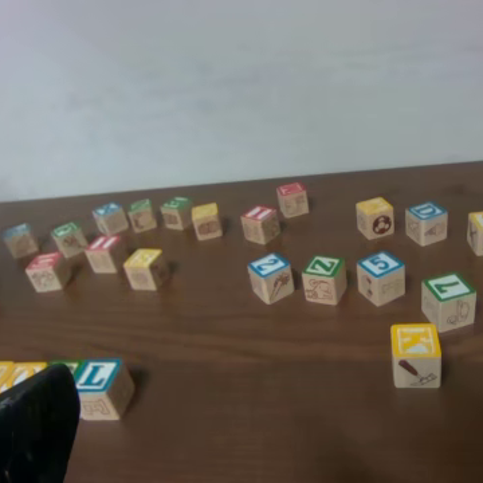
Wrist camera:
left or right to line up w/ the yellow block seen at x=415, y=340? right
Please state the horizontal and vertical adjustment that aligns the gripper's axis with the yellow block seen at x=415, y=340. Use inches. 3.3 right and 4.3 down
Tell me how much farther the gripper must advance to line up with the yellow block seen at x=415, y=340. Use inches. 6.5
